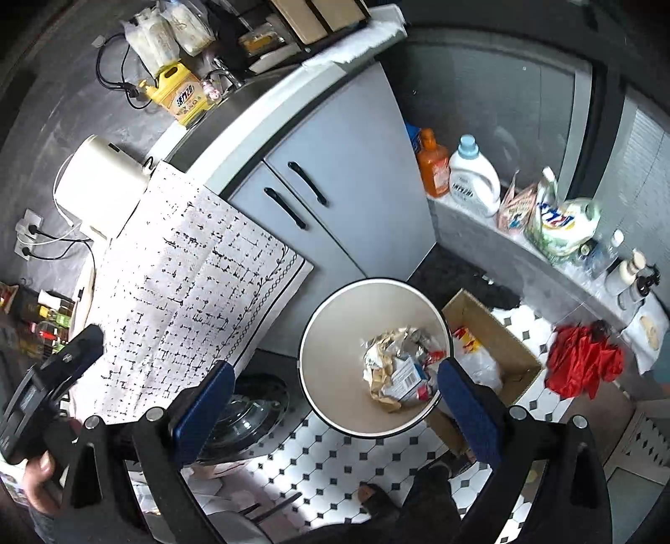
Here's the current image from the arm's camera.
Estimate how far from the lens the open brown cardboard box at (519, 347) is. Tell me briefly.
The distance between the lens and the open brown cardboard box at (519, 347) is 47.6 cm.

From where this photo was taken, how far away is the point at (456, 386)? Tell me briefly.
The z-distance from the camera to the point at (456, 386) is 9.0 cm.

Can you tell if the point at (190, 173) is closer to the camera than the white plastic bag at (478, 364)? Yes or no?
yes

